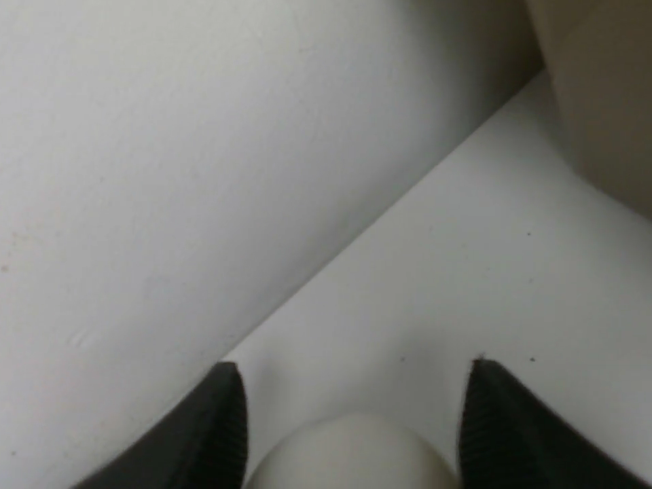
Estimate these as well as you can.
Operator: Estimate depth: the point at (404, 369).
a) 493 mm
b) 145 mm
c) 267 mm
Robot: b
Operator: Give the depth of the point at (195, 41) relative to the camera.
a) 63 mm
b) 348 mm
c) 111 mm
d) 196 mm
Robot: c
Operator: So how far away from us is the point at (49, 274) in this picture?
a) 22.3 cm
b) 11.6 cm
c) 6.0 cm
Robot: b
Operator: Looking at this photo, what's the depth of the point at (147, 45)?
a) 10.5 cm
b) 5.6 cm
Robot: a
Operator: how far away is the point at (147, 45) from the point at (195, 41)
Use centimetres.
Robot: 0.9 cm
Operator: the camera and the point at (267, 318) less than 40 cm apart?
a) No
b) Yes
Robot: b
